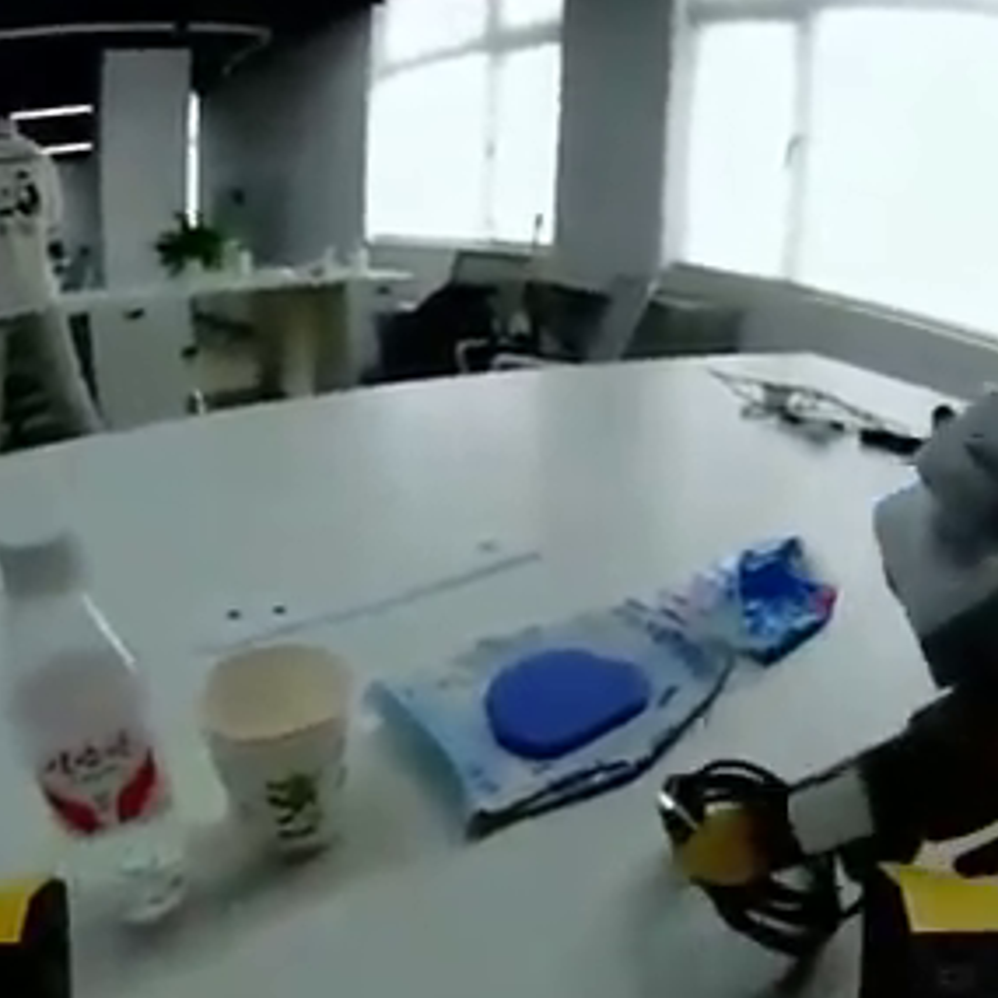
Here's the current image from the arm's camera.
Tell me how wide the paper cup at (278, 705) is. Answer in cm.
5.4 cm
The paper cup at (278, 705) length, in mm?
93 mm
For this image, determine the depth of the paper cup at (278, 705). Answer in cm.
31.6 cm
